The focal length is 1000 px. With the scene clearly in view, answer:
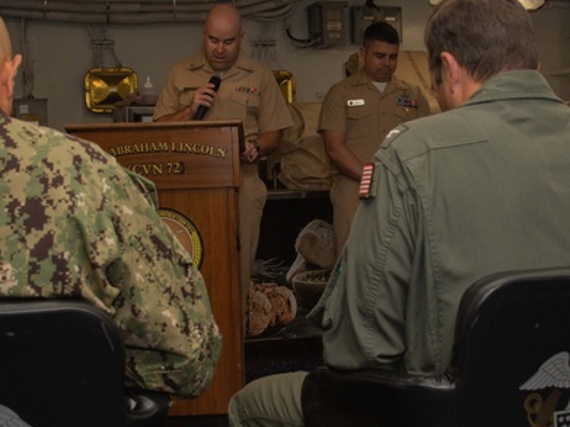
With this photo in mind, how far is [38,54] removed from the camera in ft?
27.5

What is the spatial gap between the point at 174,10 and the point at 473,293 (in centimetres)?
722

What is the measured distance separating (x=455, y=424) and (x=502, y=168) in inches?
17.1

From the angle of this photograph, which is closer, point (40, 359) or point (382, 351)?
point (40, 359)

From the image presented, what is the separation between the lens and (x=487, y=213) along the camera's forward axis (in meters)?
1.62

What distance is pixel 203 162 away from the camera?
389cm

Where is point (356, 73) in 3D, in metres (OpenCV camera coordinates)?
(0.44, -0.86, 6.11)

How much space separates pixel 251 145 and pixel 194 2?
3.76 m

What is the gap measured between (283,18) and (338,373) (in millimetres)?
7451

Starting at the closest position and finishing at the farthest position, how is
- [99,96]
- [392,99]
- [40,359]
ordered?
[40,359]
[392,99]
[99,96]

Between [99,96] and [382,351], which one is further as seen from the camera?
[99,96]

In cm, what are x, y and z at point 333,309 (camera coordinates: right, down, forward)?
(9, 17, 177)

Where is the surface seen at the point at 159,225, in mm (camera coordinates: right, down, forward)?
(-204, 19, 1641)

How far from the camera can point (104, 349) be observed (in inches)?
52.3

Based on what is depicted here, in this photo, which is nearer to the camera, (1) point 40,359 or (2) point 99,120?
(1) point 40,359

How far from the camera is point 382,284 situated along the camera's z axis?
166cm

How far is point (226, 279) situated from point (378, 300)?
2.28 m

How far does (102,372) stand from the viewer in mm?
1340

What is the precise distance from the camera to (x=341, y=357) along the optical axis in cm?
170

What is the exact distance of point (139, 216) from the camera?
62.9 inches

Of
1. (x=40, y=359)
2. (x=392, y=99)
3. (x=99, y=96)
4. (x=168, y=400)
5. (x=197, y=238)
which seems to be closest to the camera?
(x=40, y=359)

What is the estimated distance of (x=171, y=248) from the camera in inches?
64.2

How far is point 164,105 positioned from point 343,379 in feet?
11.8
